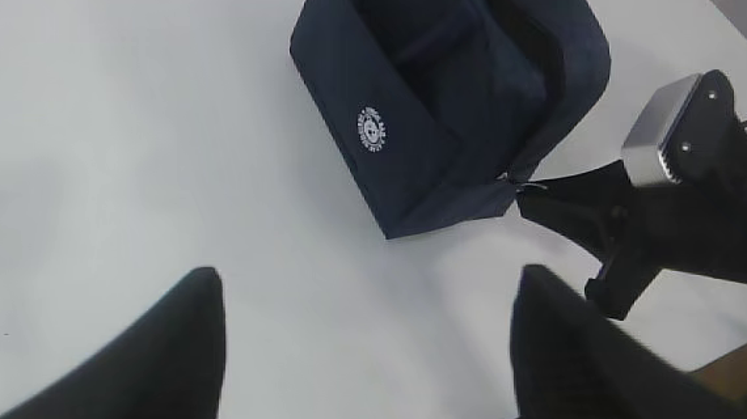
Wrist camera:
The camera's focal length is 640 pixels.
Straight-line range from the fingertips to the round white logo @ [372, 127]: 36.7 cm.
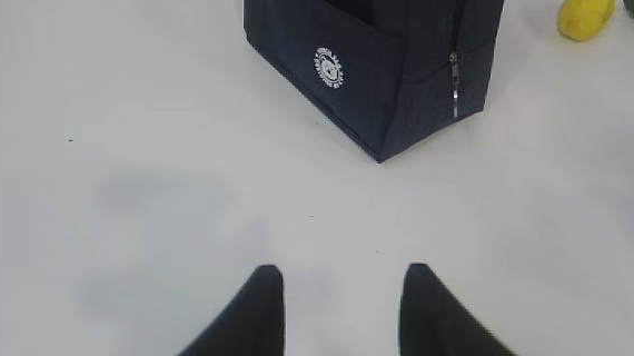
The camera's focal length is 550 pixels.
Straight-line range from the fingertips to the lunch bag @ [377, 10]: 26.8 cm.
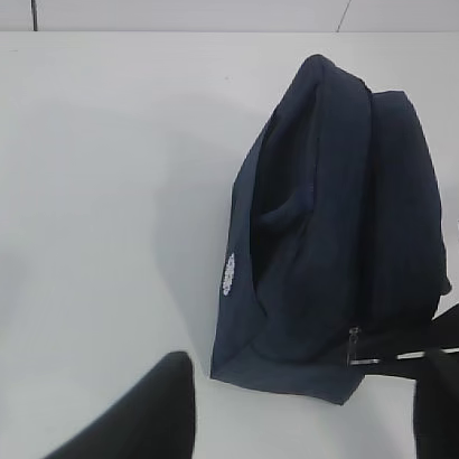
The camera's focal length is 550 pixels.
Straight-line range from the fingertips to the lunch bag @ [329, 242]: 18.0 cm.
